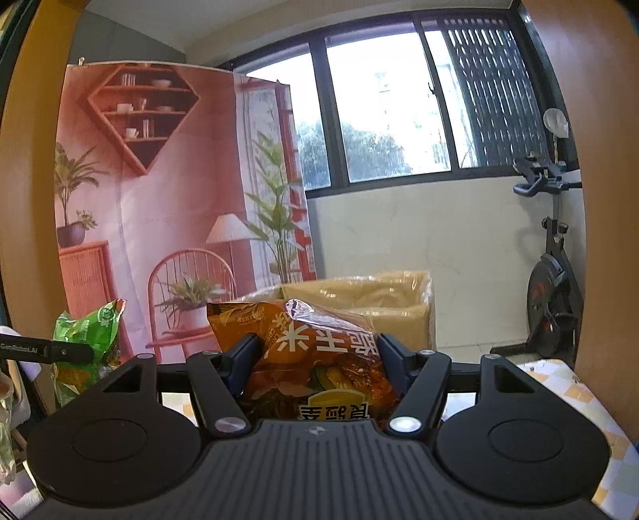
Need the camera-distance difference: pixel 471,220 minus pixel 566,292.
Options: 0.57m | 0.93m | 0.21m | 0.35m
0.57m
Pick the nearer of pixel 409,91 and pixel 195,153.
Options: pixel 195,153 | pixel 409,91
pixel 195,153
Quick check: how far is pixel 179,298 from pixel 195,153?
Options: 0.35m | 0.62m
0.62m
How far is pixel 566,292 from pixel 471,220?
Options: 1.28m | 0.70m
0.70m
